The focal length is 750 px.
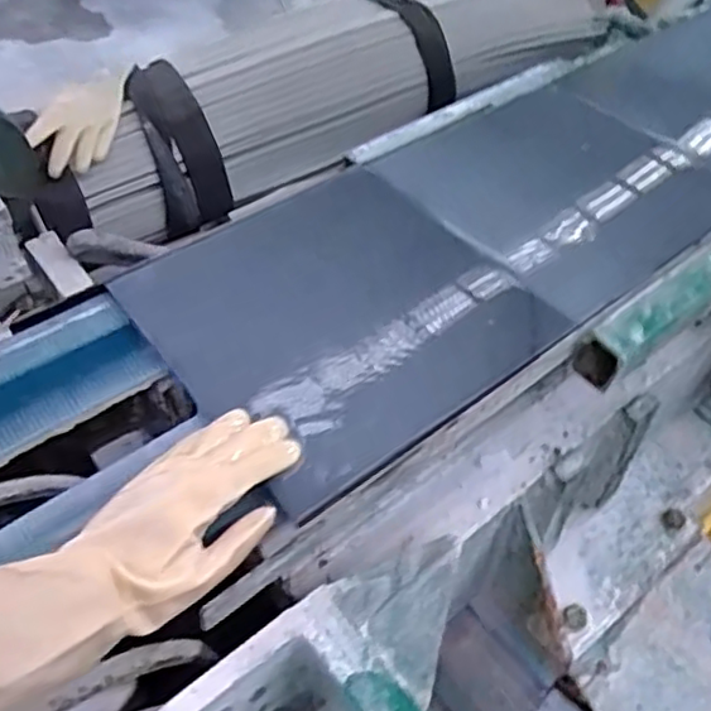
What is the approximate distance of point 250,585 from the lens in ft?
1.740

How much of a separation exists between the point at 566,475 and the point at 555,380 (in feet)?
0.366

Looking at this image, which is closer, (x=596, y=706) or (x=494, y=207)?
(x=596, y=706)

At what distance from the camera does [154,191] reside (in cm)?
98.8

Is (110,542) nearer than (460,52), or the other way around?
(110,542)

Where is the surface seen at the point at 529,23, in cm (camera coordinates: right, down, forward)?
(25.6, -48.7, 106.2)

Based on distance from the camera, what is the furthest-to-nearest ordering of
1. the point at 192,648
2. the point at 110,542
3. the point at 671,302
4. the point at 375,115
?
the point at 375,115
the point at 671,302
the point at 192,648
the point at 110,542

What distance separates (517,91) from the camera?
0.937 metres

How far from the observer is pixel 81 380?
0.648 meters

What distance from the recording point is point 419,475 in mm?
746

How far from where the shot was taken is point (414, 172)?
89.7cm

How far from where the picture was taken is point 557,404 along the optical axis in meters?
0.809

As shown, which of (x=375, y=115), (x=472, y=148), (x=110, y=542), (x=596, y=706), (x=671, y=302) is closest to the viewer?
(x=110, y=542)

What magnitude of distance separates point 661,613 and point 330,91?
0.789m

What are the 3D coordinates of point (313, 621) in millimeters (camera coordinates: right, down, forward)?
(-29, 187, 550)

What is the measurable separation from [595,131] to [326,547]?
0.667 metres

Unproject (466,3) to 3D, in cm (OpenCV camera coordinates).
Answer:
(16.6, -52.5, 107.9)

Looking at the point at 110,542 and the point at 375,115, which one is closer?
the point at 110,542

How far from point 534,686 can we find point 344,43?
86.6 cm

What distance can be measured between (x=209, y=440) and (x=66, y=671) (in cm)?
19.2

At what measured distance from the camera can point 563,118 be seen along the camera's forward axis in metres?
0.973

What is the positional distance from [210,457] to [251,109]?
62.1 cm

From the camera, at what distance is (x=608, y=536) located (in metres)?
0.936
